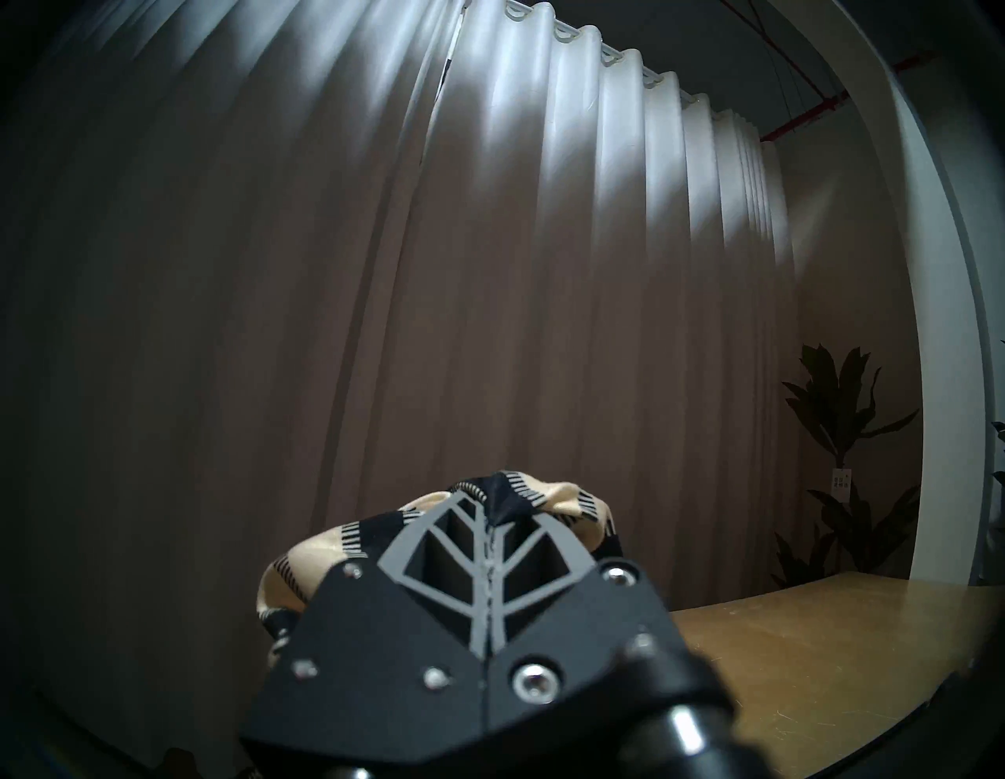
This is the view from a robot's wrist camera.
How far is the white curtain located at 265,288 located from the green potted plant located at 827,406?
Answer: Roughly 1.910 metres.
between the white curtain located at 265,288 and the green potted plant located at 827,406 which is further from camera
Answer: The green potted plant.
